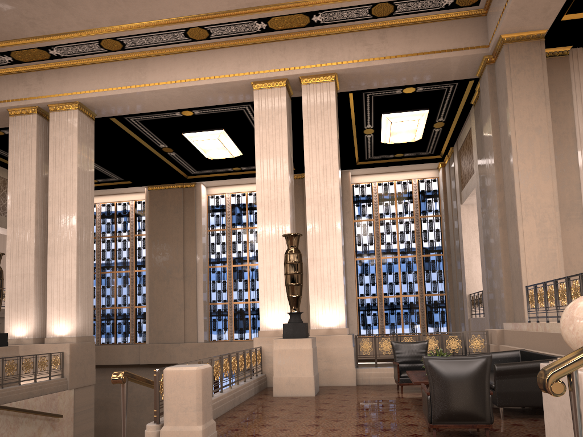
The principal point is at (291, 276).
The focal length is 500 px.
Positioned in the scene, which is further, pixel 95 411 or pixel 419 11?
pixel 95 411

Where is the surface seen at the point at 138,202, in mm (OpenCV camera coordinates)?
(-5767, -2753, 18852)

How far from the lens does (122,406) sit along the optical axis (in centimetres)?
497

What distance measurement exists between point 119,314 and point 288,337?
1181 centimetres

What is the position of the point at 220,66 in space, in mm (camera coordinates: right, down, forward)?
(-1519, -4461, 10661)

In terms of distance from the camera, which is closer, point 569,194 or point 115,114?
point 569,194

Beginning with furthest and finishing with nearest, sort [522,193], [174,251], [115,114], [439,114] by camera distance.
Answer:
[174,251]
[439,114]
[115,114]
[522,193]

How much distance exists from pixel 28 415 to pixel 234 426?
5.26 meters

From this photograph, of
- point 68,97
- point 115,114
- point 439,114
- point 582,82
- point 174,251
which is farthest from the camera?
point 174,251

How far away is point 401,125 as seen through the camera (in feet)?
43.2

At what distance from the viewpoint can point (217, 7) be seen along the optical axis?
965 cm

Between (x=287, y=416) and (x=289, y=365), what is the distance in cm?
192

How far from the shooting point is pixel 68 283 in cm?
1095

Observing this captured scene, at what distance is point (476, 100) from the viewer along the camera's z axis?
1167cm

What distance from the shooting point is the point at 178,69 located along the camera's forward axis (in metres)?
10.8

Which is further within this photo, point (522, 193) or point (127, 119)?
point (127, 119)

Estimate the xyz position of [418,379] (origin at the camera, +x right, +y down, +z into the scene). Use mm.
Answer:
(1616, 1319, 6370)

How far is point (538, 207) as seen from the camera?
29.0ft

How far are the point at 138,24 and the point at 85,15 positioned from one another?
0.99 metres

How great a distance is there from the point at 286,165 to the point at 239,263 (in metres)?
8.02

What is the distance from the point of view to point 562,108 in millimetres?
9625

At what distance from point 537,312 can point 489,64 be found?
16.8 ft

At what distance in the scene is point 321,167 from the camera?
1028 centimetres
